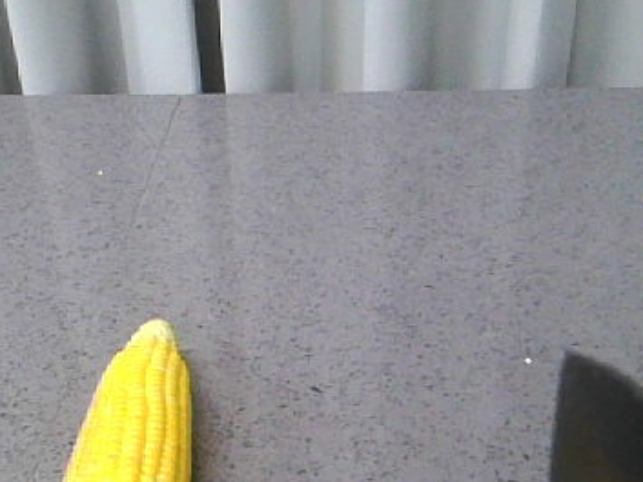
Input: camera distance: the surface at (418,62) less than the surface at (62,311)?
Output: no
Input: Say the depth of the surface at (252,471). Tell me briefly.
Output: It's about 39.6 cm away.
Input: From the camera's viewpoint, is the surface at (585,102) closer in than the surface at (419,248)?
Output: no
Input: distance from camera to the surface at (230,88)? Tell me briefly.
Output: Looks like 76.0 cm.
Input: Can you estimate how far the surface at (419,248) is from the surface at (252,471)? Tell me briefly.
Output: I'd say 20.1 cm.
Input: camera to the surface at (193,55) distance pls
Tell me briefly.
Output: Around 74.3 cm.
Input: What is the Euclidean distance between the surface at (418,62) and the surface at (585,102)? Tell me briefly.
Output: About 13.5 cm, straight-line.
